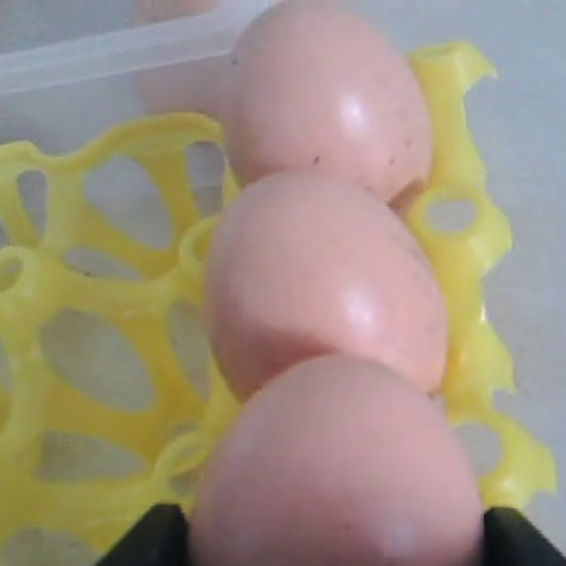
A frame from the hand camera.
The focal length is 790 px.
Before approaching the brown egg @ column 334, row 531, the arm must first move 0 centimeters left and 2 centimeters up.
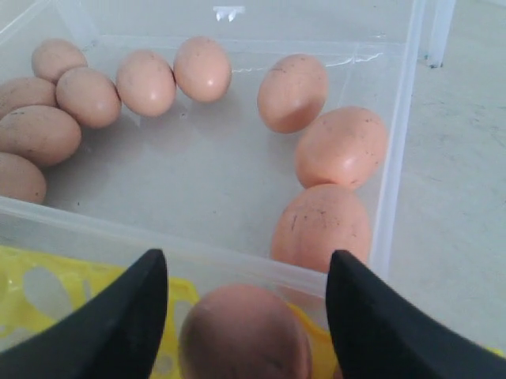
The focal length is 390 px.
Before approaching the brown egg @ column 245, row 335, the arm must first move 0 centimeters left and 1 centimeter down.
